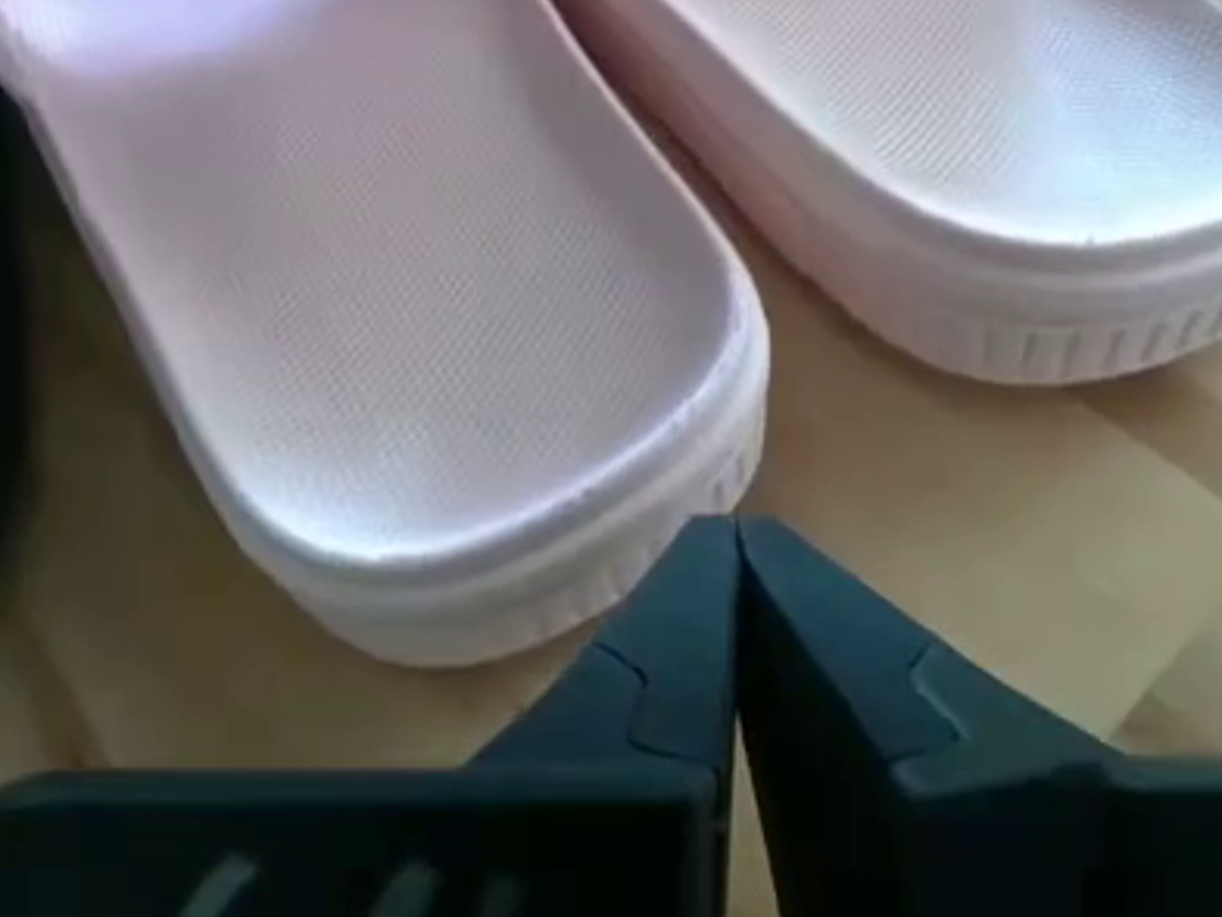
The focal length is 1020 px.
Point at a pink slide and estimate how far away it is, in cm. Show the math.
Position in the image: (434, 297)
Endpoints: (122, 310), (584, 63)
Apparent span = √((584 - 122)² + (310 - 63)²) = 524 px
True span ≈ 7.9 cm
Distance = focal length · true span / apparent span = 1020 · 7.9 / 524 = 15.4 cm
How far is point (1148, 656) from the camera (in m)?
0.128
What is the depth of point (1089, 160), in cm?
14.4
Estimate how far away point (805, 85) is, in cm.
15.9
